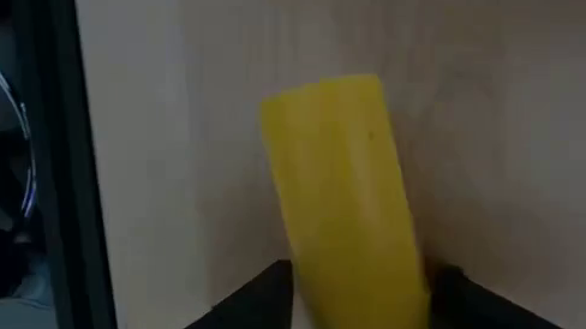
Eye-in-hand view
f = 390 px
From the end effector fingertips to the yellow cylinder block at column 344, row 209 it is 3.0 centimetres.
